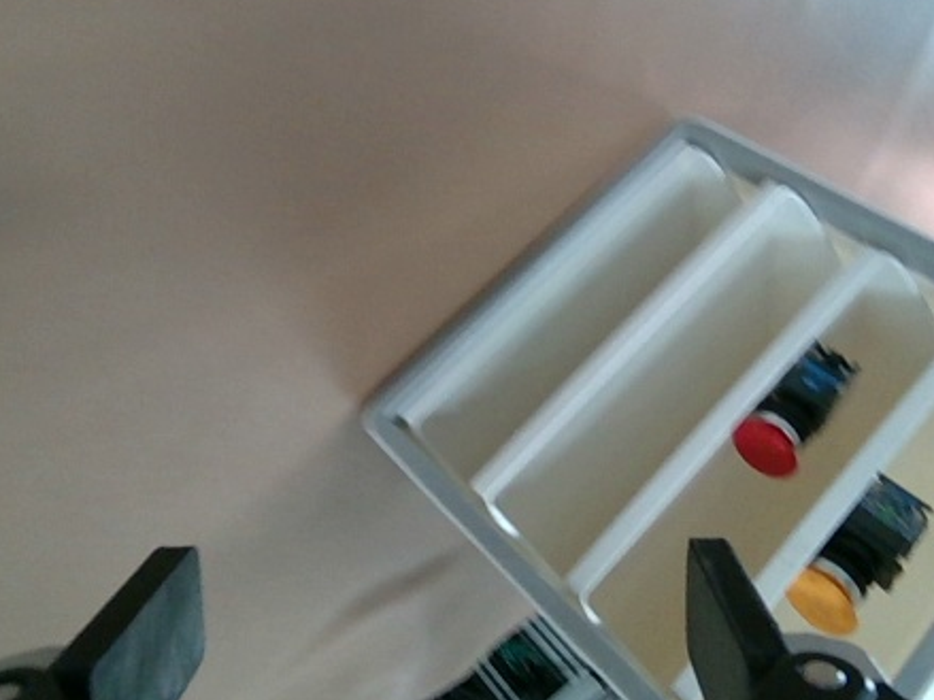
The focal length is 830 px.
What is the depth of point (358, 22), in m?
0.337
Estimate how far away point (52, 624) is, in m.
0.404
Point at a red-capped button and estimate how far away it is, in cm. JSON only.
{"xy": [771, 443], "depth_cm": 43.3}
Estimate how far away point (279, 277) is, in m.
0.383
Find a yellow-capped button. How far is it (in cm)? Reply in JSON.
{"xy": [828, 596], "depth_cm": 41.4}
